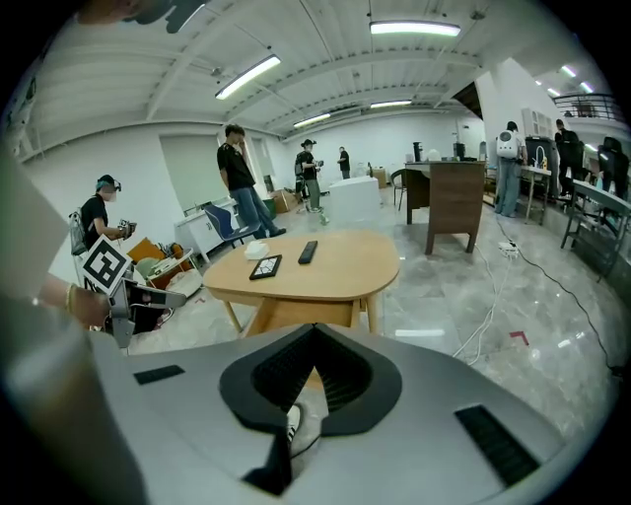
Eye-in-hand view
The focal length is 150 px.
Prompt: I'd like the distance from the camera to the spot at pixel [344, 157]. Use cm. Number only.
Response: 416.4

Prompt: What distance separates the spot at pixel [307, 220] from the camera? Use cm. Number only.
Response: 292.6

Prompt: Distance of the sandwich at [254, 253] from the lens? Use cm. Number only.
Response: No sandwich visible.

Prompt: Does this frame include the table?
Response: Yes.

